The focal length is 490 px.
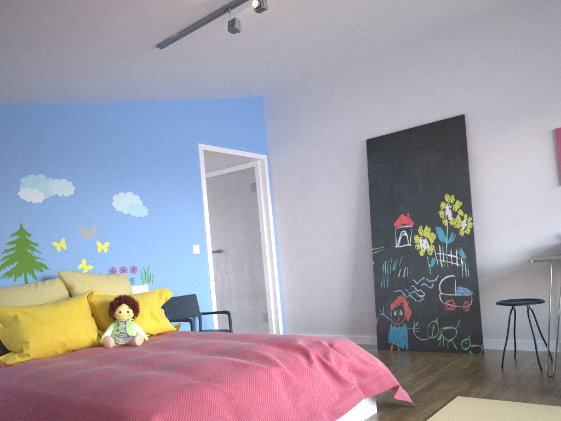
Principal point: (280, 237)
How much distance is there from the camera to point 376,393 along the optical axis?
2.47m

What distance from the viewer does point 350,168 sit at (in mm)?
4923

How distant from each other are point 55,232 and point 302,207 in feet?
8.49

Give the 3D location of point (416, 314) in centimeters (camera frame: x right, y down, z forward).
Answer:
(120, 69, 430)

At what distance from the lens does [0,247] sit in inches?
129

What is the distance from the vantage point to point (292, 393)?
2.15 meters

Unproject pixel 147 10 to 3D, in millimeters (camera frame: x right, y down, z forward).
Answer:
(-645, -1097, 2345)

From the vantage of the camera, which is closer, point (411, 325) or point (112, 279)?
point (112, 279)

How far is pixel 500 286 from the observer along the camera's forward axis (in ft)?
13.2

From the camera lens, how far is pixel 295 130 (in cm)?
536

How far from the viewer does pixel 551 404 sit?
8.52 feet

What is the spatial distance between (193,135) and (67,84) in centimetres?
159

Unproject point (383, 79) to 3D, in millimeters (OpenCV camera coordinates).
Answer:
(995, -1522, 4675)

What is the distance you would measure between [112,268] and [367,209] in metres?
2.45

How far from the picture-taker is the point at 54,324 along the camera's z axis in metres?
2.84

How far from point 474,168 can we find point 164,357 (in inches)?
121

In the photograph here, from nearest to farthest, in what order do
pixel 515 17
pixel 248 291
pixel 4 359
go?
pixel 4 359, pixel 515 17, pixel 248 291

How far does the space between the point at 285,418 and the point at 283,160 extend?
3.80 meters

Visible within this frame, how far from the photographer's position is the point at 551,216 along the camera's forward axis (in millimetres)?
3793

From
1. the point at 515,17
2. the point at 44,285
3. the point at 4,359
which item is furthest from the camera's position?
the point at 515,17

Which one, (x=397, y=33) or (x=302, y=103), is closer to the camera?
(x=397, y=33)

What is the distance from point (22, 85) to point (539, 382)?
372 centimetres

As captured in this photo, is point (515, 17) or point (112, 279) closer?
point (112, 279)
